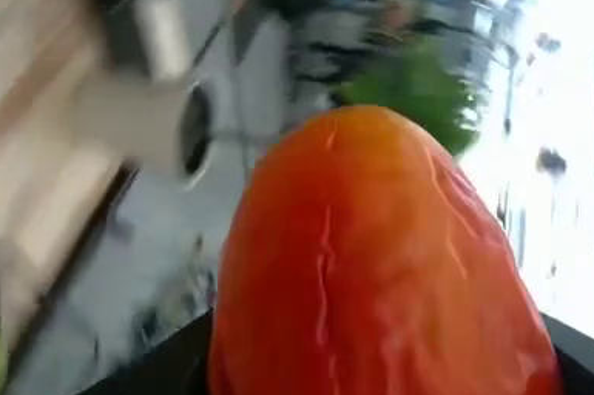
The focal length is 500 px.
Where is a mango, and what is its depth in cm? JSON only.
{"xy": [384, 329], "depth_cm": 7.0}
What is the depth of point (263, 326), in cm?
7.4
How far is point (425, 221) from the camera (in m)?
0.080
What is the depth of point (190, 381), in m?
0.076
